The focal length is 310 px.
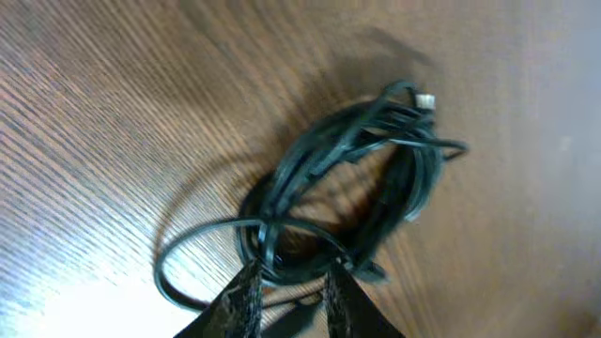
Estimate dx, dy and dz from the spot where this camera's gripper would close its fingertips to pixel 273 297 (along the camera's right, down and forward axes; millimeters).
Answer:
(-14, 37, 73)

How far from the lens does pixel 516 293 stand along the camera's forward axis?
357 millimetres

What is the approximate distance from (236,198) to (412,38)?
0.118m

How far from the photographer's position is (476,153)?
21.6 cm

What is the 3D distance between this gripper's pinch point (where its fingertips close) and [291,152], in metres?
0.060

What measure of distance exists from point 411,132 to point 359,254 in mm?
75

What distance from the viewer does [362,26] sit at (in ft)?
0.451

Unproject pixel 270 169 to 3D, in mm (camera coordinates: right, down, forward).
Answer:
(-14, 0, 140)

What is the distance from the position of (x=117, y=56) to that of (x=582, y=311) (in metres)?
0.809

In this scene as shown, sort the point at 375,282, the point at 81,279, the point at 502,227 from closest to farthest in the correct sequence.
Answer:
the point at 81,279 → the point at 375,282 → the point at 502,227

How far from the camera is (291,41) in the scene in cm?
12.4

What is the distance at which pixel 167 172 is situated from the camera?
11.8 cm

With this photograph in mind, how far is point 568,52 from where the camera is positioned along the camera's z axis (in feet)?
0.754

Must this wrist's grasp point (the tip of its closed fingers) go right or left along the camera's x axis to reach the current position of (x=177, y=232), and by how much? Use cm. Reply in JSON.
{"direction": "left", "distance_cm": 5.1}

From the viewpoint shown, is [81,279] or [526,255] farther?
[526,255]

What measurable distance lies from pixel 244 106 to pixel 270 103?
0.012 meters

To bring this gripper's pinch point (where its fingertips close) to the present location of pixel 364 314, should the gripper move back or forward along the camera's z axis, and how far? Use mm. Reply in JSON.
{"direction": "back", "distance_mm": 32}

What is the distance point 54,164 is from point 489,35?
22.5 cm

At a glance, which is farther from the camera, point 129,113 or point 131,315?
point 131,315

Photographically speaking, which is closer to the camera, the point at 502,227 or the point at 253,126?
the point at 253,126

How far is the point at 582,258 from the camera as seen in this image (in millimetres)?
444

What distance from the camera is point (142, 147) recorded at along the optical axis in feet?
0.363

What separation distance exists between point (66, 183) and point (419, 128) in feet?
0.508

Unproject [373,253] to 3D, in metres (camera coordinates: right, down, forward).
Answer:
(0.043, 0.050, 0.180)

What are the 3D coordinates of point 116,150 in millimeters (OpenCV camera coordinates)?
(-65, -7, 107)

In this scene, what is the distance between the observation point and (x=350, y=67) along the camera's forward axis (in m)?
0.141

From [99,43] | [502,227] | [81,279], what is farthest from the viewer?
[502,227]
